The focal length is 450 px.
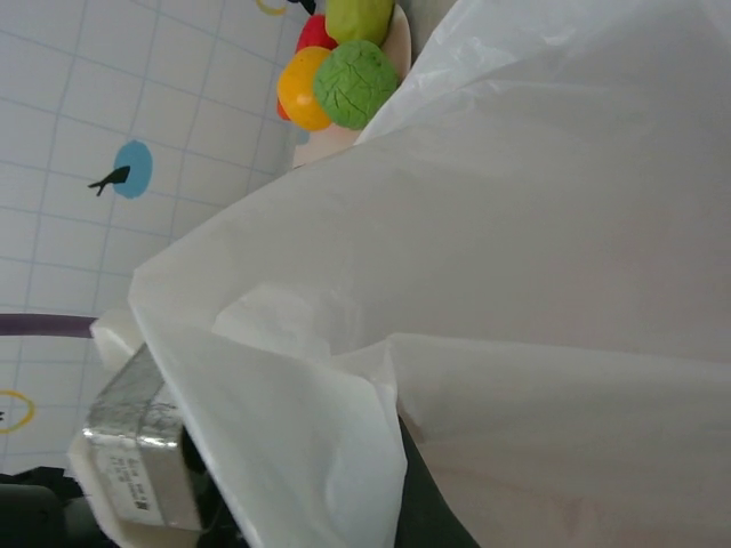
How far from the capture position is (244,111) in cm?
70.4

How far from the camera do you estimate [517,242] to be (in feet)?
0.659

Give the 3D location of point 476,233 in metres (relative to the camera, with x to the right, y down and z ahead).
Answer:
(0.048, -0.018, 0.200)

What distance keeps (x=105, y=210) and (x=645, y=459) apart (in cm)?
69.8

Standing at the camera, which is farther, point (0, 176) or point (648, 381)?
point (0, 176)

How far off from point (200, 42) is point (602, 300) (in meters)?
0.681

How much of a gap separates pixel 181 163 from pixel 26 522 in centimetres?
61.1

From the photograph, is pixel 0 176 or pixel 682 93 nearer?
pixel 682 93

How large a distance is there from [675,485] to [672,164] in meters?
0.136

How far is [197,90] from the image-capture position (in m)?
0.666

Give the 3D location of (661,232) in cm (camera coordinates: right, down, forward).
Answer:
(12.9, -1.9, 19.5)

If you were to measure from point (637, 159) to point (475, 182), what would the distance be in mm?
77

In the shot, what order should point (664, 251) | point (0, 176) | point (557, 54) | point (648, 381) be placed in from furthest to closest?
point (0, 176), point (557, 54), point (664, 251), point (648, 381)

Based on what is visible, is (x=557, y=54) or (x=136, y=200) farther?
(x=136, y=200)

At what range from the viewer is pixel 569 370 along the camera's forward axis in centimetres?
16.5

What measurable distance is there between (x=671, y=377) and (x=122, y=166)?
2.283 ft

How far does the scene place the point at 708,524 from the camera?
0.155 metres

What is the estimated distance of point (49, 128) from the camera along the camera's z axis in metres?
0.592

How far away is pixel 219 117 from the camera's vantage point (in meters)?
0.689

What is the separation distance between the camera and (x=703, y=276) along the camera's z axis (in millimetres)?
181

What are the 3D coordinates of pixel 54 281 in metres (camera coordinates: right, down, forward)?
(-0.448, 0.010, 0.628)

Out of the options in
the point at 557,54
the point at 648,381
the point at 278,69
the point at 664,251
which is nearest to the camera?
the point at 648,381

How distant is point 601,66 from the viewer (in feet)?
0.714
